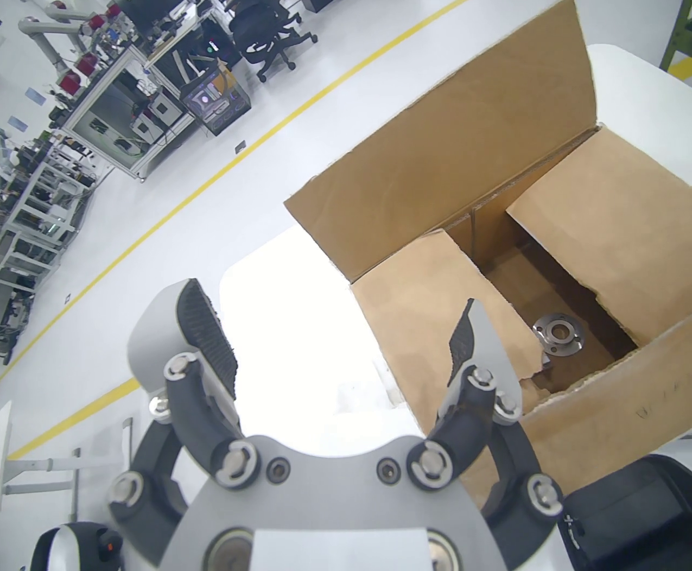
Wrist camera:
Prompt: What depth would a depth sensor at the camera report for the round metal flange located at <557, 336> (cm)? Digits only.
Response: 33.4

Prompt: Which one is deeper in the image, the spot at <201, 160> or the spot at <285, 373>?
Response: spot at <201, 160>

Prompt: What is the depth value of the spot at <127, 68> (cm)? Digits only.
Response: 250.1

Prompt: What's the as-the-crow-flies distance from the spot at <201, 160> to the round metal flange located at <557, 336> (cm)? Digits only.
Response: 289.8

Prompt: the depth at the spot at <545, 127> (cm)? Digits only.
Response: 24.4

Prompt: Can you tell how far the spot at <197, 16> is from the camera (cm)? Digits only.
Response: 212.7

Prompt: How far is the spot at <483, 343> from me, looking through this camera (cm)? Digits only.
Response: 9.6

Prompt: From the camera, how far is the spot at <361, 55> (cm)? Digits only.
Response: 187.1

